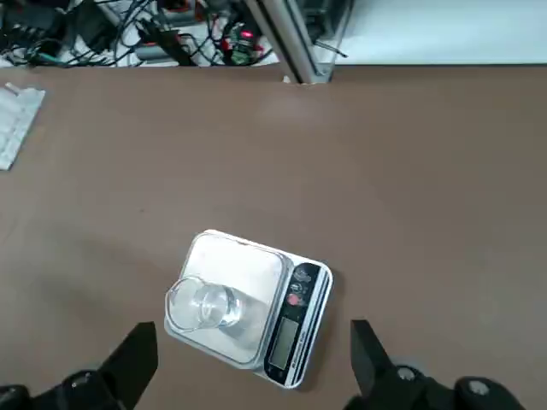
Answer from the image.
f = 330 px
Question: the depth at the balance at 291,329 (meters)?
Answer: 0.386 m.

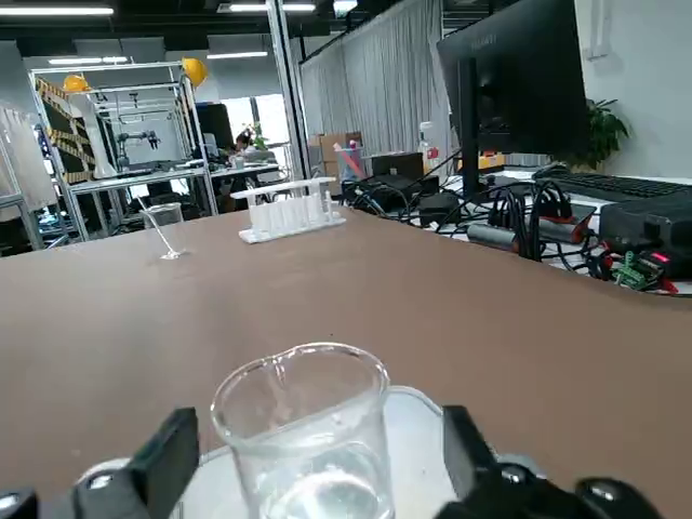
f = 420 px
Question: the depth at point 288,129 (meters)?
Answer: 1.268 m.

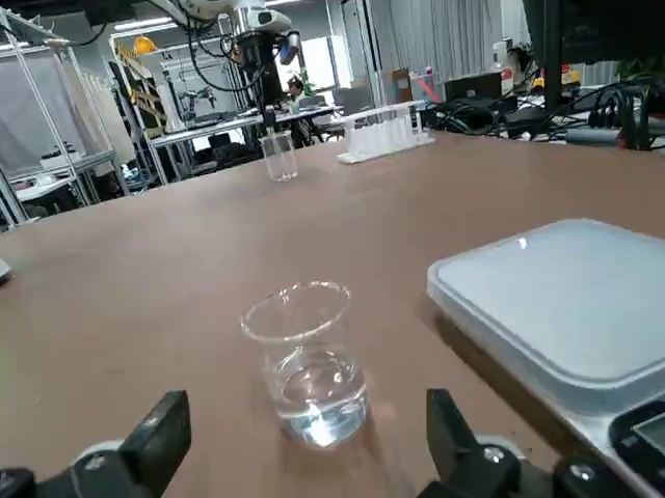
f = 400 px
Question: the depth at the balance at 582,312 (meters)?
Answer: 0.210 m.

